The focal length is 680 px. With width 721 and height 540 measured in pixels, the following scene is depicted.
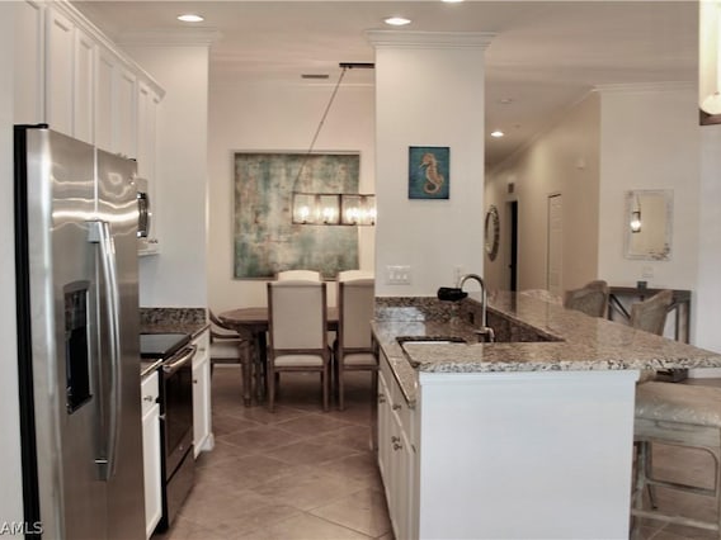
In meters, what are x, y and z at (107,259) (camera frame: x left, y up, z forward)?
(0.81, 0.03, 2.16)

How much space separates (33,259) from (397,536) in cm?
182

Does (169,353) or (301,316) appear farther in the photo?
(301,316)

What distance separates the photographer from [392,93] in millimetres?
4512

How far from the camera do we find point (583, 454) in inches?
86.1

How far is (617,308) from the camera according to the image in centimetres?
649

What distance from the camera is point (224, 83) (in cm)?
656

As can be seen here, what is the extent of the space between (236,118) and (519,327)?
4.64m

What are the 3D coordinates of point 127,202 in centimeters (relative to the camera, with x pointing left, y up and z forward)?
(86, 25, 250)

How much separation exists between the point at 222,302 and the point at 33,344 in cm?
516

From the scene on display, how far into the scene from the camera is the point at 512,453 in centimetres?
216

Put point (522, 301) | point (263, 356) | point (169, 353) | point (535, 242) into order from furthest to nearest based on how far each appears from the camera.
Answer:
point (535, 242)
point (263, 356)
point (522, 301)
point (169, 353)

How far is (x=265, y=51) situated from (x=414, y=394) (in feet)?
11.7

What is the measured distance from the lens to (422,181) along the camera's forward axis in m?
4.55

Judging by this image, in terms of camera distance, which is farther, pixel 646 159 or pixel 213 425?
pixel 646 159

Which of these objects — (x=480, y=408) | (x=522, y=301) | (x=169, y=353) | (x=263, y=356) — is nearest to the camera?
(x=480, y=408)

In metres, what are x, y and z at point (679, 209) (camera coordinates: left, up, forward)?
(-3.01, 0.57, 6.39)

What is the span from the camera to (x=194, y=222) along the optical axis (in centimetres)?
447

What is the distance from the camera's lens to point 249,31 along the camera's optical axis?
453 cm

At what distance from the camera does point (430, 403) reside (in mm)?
2131

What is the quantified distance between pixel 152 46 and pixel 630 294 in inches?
183

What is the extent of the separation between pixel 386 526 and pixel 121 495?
4.67ft

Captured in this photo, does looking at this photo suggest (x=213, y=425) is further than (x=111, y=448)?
Yes
